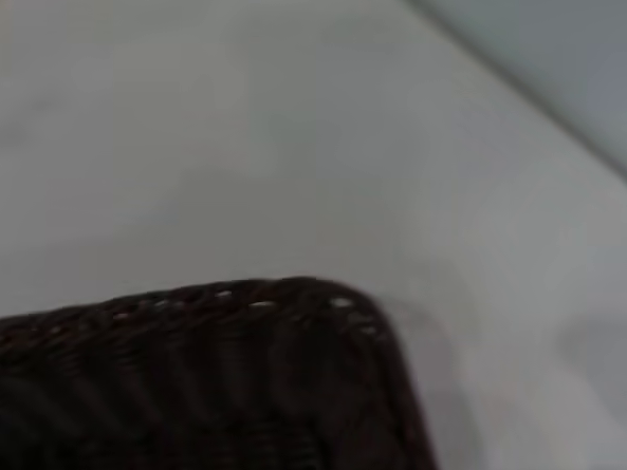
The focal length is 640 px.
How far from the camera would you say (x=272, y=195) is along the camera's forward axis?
0.415 m

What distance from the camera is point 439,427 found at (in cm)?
36.7

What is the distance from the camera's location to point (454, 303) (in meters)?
0.391

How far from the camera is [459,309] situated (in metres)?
0.389

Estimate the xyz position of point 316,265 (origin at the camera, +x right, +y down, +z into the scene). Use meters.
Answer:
(0.002, 0.019, 0.399)

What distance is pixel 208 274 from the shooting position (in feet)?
1.301

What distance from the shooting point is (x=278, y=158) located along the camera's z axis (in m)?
0.424

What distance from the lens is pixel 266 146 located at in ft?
1.401

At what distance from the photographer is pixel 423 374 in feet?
1.235

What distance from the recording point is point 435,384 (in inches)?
14.74
